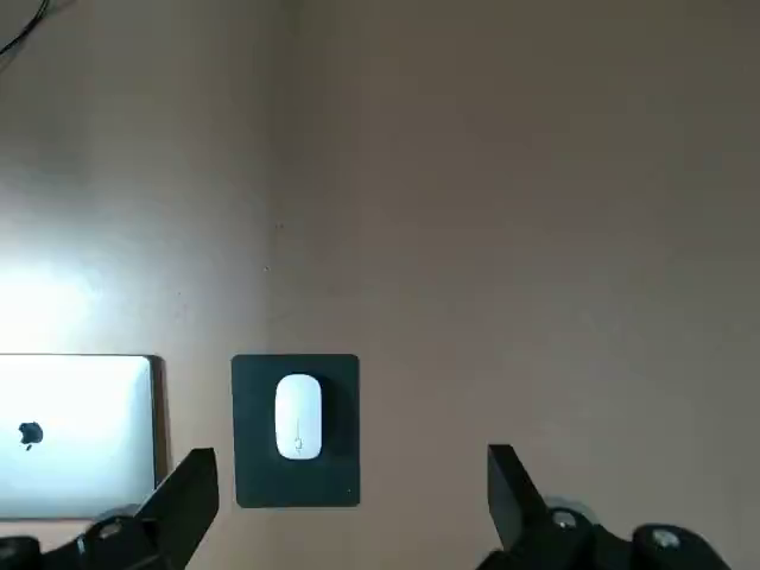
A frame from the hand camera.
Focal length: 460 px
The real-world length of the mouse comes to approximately 10.7 cm.
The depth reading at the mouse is 56.5 cm.
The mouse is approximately 5.8 cm in width.
